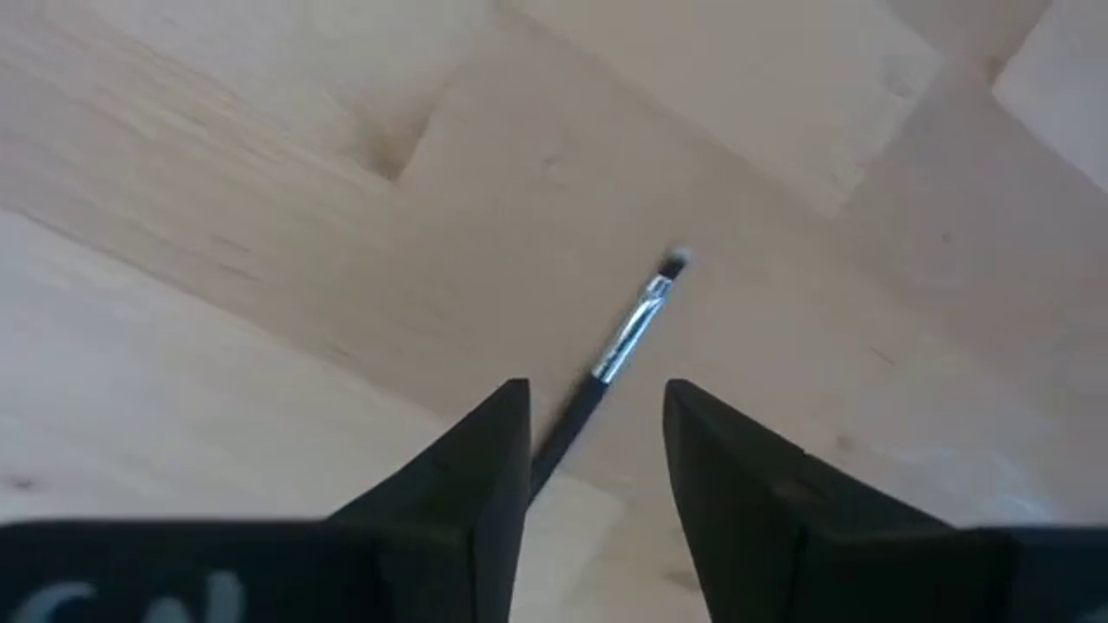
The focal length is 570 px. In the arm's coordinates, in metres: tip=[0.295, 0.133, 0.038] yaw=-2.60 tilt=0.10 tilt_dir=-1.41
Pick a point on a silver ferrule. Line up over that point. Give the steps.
Silver ferrule: pixel (617, 353)
Spot straight below the gripper: (584, 339)
Error right in the picture ≈ 0.009 m
Error up in the picture ≈ -0.004 m
Picture right, in the arm's axes = (cos(yaw), sin(yaw)) = (cos(-2.60), sin(-2.60)) = (-0.857, -0.516)
Picture up, in the arm's axes = (-sin(yaw), cos(yaw)) = (0.516, -0.857)
Move = error right × picture right + error up × picture up = 0.009 × (-0.857, -0.516) + (-0.004) × (0.516, -0.857) = (-0.010, -0.001) m
Target = tip + move = (0.295, 0.133) + (-0.010, -0.001) = (0.285, 0.132) m
Distance to move = √((-0.010)² + (-0.001)²) = 0.010 m
Lined up before moving (within 0.02 m)? 0.010 < 0.02, so yes
